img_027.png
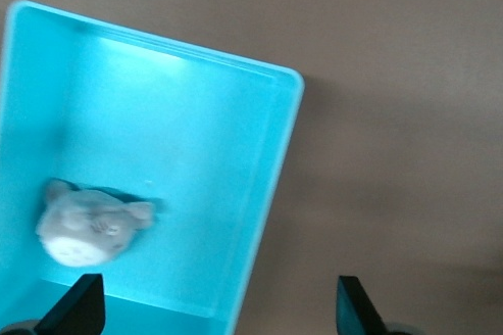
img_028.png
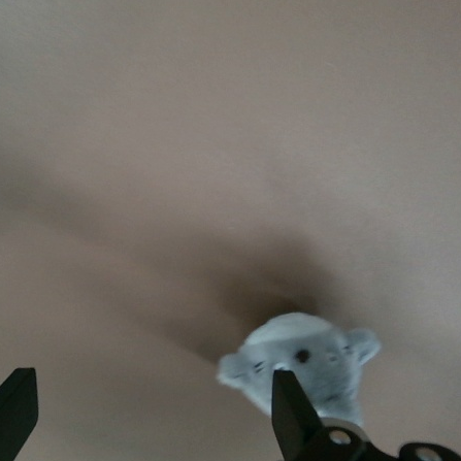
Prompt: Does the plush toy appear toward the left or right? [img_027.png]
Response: Left

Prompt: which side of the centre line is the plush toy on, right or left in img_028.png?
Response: Right

